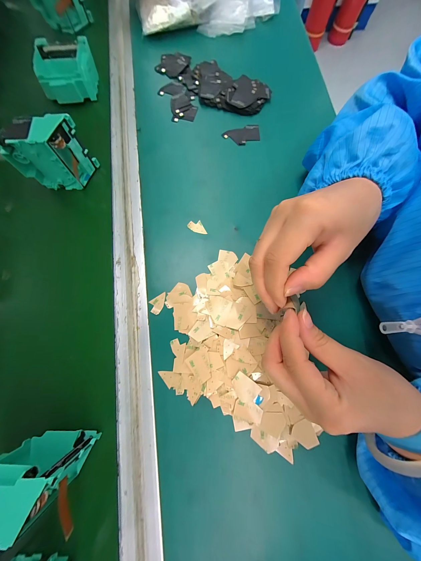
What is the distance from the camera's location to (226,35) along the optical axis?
1.146 feet

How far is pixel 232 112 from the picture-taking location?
31.8 centimetres

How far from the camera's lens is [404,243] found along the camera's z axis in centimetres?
19.2

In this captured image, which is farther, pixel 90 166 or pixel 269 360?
pixel 90 166

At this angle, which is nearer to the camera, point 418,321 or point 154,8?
point 418,321

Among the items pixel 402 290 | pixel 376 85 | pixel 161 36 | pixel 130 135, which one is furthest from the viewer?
pixel 161 36

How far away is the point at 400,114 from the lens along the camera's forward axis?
0.567ft

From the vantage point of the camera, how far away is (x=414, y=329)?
0.571ft

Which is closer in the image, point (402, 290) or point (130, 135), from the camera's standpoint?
point (402, 290)

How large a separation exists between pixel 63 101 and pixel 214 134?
23.4 centimetres

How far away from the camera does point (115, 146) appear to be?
30.2cm

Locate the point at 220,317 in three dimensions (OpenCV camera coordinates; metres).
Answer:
(0.011, 0.040, 0.233)

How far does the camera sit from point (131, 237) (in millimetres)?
267

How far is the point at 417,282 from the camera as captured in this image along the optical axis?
183 mm

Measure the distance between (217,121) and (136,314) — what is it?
0.30m

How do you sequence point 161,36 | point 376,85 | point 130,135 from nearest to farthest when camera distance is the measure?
point 376,85, point 130,135, point 161,36

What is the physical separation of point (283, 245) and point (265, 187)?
0.592 feet

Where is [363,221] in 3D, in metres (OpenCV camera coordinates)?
(0.111, -0.043, 0.155)

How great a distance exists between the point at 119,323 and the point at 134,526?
18.6 centimetres

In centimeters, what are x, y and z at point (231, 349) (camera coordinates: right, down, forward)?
(2.2, 7.3, 22.3)

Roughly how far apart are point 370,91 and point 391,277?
21.2 cm

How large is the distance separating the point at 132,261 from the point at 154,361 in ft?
0.40

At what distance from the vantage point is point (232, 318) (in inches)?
9.13
